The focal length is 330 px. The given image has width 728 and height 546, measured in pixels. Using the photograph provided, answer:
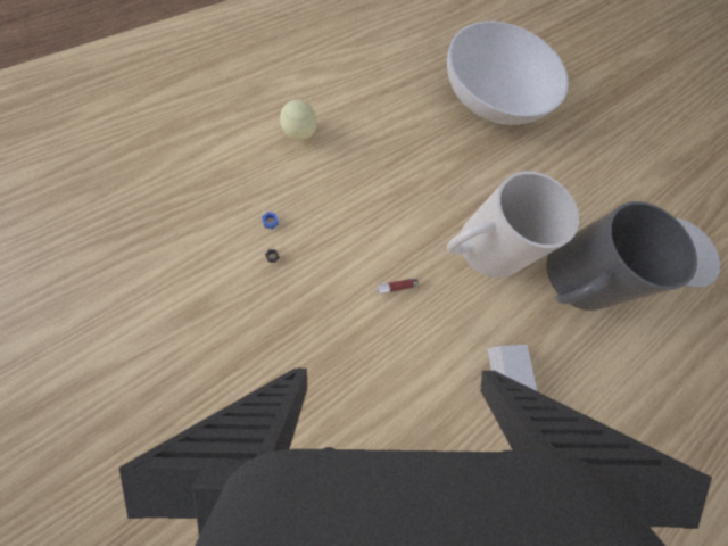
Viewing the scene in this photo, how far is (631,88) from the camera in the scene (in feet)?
1.692

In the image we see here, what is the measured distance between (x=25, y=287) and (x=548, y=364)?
0.524m

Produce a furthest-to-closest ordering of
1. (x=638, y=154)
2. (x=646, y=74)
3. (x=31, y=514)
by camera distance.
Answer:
1. (x=646, y=74)
2. (x=638, y=154)
3. (x=31, y=514)

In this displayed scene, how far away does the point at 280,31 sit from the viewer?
457 millimetres

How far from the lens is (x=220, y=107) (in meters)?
0.403

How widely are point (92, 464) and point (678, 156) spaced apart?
0.786 meters

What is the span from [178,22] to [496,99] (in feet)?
1.459

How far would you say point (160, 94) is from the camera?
0.397m

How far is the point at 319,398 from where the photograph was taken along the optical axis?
0.310 metres

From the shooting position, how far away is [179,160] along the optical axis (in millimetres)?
372

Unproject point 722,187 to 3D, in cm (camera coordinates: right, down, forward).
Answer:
(51.5, -12.3, 47.1)

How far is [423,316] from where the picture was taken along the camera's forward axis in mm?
350

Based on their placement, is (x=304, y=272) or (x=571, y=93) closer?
(x=304, y=272)

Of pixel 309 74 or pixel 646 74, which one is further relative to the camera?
pixel 646 74

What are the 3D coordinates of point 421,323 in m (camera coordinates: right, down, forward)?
(0.061, 0.053, 0.347)

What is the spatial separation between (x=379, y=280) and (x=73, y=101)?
1.337 feet

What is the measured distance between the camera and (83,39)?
49.19 inches
